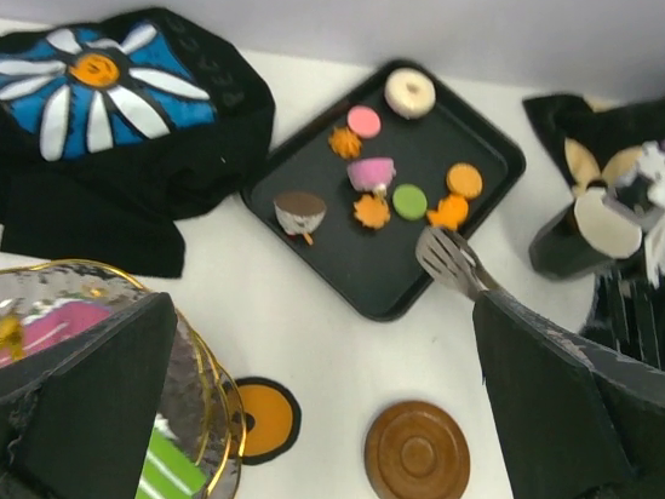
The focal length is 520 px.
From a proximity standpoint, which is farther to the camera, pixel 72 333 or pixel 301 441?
pixel 301 441

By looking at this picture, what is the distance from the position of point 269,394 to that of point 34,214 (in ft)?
0.957

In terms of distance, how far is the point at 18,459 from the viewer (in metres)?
0.074

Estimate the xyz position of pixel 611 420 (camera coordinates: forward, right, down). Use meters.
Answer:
(0.079, 0.042, 0.026)

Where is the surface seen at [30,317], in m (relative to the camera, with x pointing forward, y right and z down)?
(0.256, -0.148, 0.034)

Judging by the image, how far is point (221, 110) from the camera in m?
0.578

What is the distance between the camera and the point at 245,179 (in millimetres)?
563

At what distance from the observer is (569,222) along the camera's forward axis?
57.9 cm

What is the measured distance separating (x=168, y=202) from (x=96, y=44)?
0.598 ft

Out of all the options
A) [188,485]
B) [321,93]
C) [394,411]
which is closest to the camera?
[188,485]

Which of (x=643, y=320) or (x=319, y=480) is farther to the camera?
(x=319, y=480)

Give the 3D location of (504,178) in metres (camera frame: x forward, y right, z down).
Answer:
(0.706, 0.233, -0.096)

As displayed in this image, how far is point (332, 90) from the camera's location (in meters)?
0.697

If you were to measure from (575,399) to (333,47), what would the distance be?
26.46 inches

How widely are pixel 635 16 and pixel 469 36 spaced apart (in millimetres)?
216

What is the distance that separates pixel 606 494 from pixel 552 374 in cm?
2.2

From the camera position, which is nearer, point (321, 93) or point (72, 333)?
point (72, 333)

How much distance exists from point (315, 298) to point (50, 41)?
15.46 inches

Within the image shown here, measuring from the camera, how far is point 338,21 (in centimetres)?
65.4

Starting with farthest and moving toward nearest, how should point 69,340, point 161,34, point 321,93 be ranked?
point 321,93 → point 161,34 → point 69,340

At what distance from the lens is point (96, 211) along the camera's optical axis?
524 millimetres

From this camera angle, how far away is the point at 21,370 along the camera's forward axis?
91 millimetres

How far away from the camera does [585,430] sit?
0.087 metres
